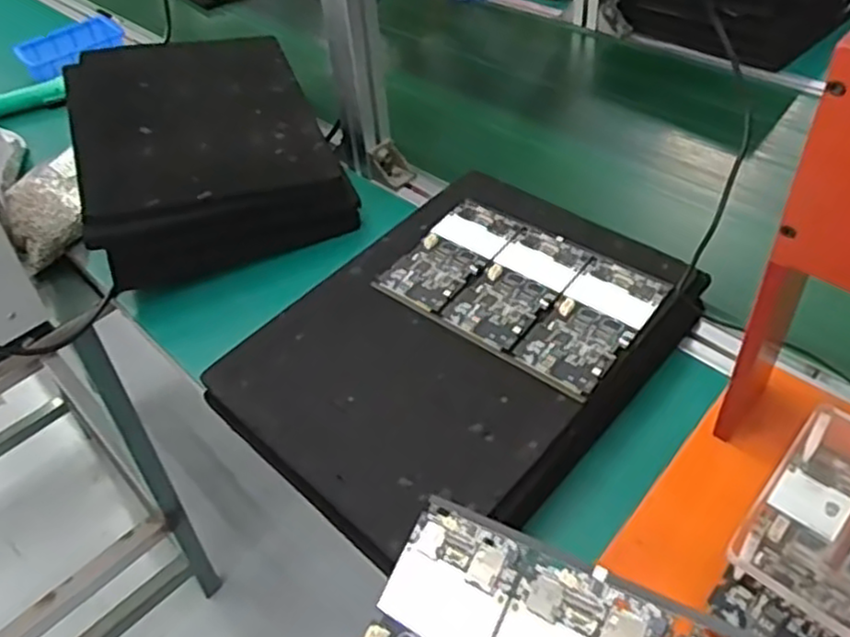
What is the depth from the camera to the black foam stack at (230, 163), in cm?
83.4
